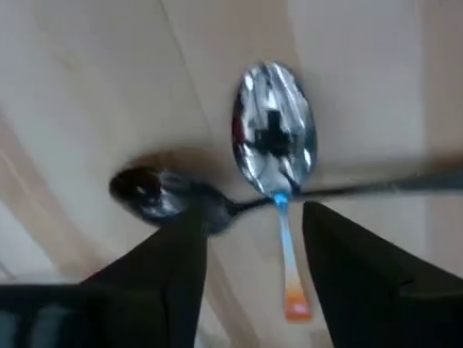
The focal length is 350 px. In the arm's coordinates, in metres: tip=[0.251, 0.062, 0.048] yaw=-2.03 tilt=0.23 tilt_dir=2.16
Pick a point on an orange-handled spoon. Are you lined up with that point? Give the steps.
Orange-handled spoon: at (273, 140)
Spot straight below the gripper: (262, 147)
Error right in the image ≈ 0.005 m
Error up in the image ≈ 0.004 m
Image right, in the arm's axes = (cos(yaw), sin(yaw)) = (cos(-2.03), sin(-2.03)) = (-0.443, -0.896)
Image up, in the arm's axes = (-sin(yaw), cos(yaw)) = (0.896, -0.443)
Move = error right * image right + error up * image up = 0.005 * (-0.443, -0.896) + 0.004 * (0.896, -0.443) = (0.001, -0.006) m
New position = tip + move = (0.251, 0.062) + (0.001, -0.006) = (0.252, 0.056) m
Distance to move = sqrt(0.001^2 + (-0.006)^2) = 0.006 m
Lined up (within 0.02 m)? 0.006 < 0.02, so yes
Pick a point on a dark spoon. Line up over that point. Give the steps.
Dark spoon: at (158, 192)
Spot straight below the gripper: (262, 147)
Error right in the image ≈ -0.047 m
Error up in the image ≈ -0.027 m
Image right, in the arm's axes = (cos(yaw), sin(yaw)) = (cos(-2.03), sin(-2.03)) = (-0.443, -0.896)
Image up, in the arm's axes = (-sin(yaw), cos(yaw)) = (0.896, -0.443)
Move = error right * image right + error up * image up = -0.047 * (-0.443, -0.896) + (-0.027) * (0.896, -0.443) = (-0.003, 0.054) m
New position = tip + move = (0.251, 0.062) + (-0.003, 0.054) = (0.248, 0.116) m
Distance to move = sqrt((-0.003)^2 + 0.054^2) = 0.054 m
Lined up already (within 0.02 m)? 0.054 >= 0.02, so no
